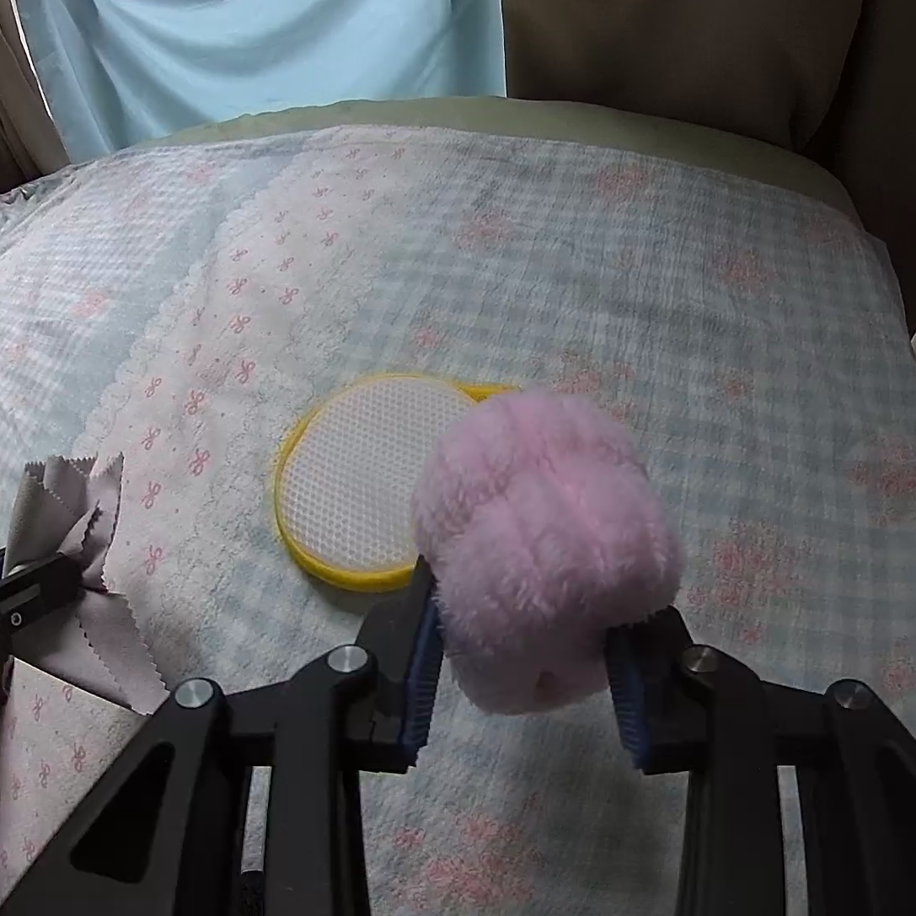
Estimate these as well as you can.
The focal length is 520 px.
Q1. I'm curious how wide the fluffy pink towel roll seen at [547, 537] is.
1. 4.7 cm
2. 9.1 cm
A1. 1

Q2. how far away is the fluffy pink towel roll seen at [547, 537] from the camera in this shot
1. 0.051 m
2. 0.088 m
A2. 2

